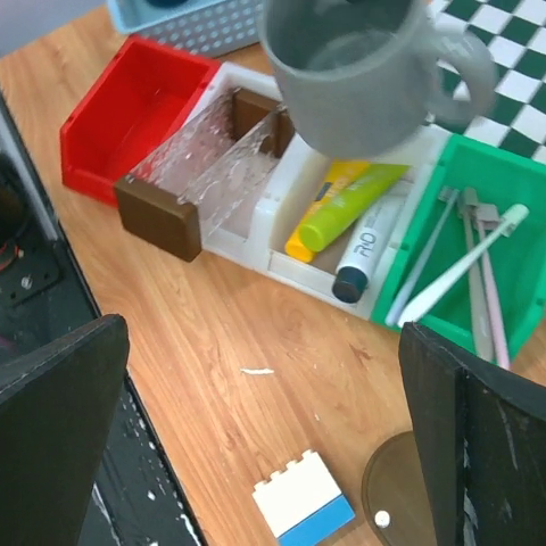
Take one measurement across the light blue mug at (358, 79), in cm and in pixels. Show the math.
Actual size: about 11.4 cm
Opposite edges: (276, 79), (495, 79)
Apparent size = 495 - 276 = 219 px
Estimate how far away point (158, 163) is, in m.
0.44
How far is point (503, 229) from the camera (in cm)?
45.7
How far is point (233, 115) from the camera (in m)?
0.52
